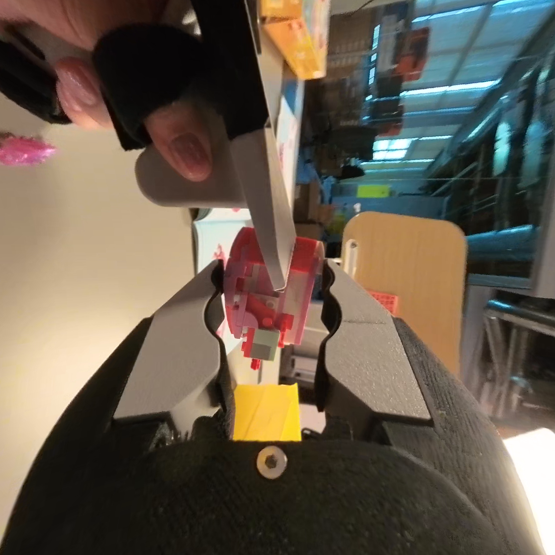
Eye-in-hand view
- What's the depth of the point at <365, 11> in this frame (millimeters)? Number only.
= 2888
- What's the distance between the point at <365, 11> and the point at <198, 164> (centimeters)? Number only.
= 410.0
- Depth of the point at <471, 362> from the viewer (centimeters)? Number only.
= 352.5
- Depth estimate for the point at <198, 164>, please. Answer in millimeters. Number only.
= 99
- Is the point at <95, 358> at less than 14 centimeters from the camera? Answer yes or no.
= no
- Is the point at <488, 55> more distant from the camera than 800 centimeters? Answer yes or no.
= no
